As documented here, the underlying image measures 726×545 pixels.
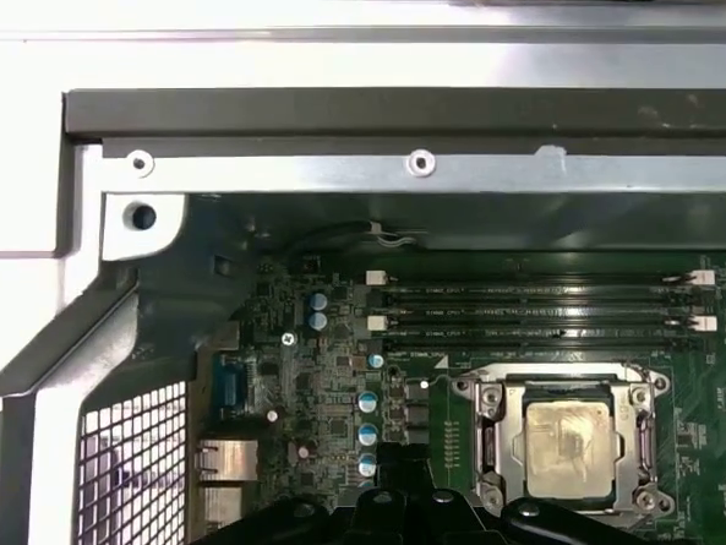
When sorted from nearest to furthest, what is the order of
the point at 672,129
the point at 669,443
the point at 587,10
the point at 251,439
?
the point at 672,129 < the point at 251,439 < the point at 669,443 < the point at 587,10

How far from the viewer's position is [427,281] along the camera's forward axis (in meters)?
0.231

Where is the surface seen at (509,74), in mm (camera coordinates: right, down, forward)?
(81, -109, 266)

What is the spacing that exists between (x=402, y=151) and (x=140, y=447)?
0.130m

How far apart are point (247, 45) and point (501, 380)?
0.221 m

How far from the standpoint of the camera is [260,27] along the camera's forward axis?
0.268m

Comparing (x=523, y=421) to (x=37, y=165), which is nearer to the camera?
(x=37, y=165)

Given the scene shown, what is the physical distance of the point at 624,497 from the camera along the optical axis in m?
0.216

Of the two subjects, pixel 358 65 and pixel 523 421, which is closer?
pixel 523 421

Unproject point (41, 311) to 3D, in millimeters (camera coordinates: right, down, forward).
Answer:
(-57, 7, 87)

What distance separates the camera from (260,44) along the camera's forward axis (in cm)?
26.8

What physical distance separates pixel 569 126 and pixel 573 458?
182 millimetres

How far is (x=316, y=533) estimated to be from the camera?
0.338 ft

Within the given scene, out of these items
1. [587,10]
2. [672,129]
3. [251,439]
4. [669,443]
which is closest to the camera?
[672,129]

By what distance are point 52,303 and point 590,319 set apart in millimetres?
217

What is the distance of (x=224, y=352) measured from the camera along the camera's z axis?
0.748 feet

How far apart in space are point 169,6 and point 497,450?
0.288m

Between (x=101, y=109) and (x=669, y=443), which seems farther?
(x=669, y=443)

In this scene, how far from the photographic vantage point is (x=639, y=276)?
22.8 cm

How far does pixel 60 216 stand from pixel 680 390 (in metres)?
0.256

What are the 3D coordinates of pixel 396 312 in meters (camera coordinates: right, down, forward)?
(0.016, 0.019, 0.228)

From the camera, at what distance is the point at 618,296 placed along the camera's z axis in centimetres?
22.8

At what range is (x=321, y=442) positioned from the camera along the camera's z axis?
22.7cm
